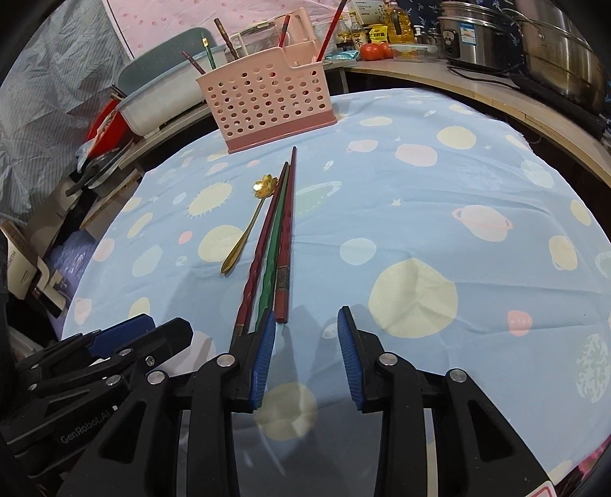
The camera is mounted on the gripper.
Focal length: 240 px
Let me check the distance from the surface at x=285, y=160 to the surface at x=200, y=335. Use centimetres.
roughly 21.9 cm
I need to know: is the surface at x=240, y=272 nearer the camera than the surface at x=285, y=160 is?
yes
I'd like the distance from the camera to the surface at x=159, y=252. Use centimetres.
roughly 22.5 cm
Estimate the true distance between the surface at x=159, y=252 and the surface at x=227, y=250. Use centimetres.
roughly 9.9 cm
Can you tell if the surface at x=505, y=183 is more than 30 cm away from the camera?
no
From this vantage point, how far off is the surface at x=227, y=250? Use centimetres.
roughly 19.5 cm
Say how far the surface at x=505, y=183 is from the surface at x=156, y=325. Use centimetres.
roughly 34.1 cm
